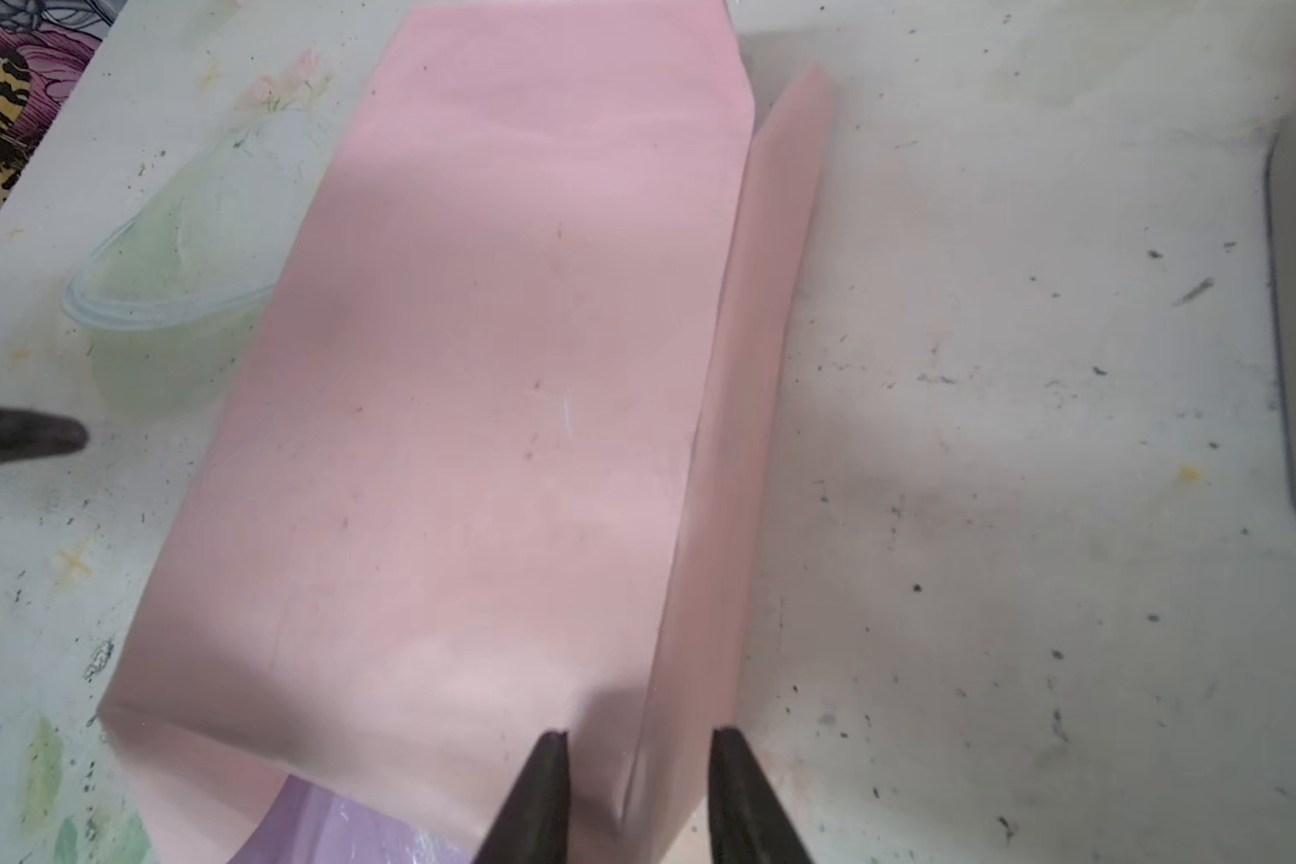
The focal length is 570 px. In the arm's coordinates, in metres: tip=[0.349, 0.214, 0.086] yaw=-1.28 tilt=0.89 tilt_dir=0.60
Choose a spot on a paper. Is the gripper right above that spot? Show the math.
Paper: at (476, 485)
Where the gripper would land: (633, 763)
Error right in the image ≈ -0.035 m
Error up in the image ≈ 0.048 m
Image right, in the arm's axes = (cos(yaw), sin(yaw)) = (cos(-1.28), sin(-1.28)) = (0.287, -0.958)
Image up, in the arm's axes = (-sin(yaw), cos(yaw)) = (0.958, 0.287)
Move = error right · image right + error up · image up = -0.035 · (0.287, -0.958) + 0.048 · (0.958, 0.287) = (0.036, 0.047) m
New position = tip + move = (0.349, 0.214) + (0.036, 0.047) = (0.385, 0.261) m
Distance to move = √(0.036² + 0.047²) = 0.059 m
Lined up (within 0.02 m)? 0.059 ≥ 0.02, so no
